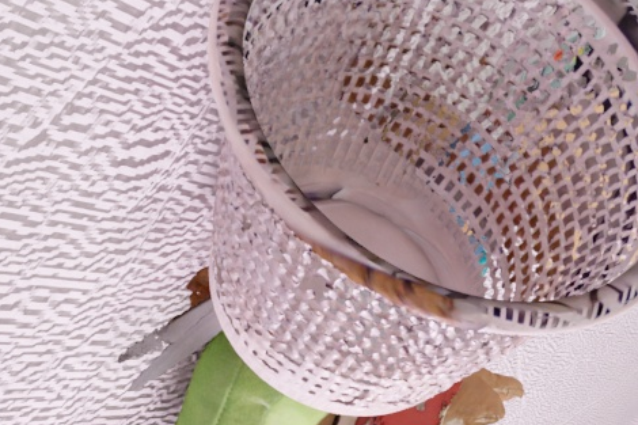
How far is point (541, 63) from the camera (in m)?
0.883
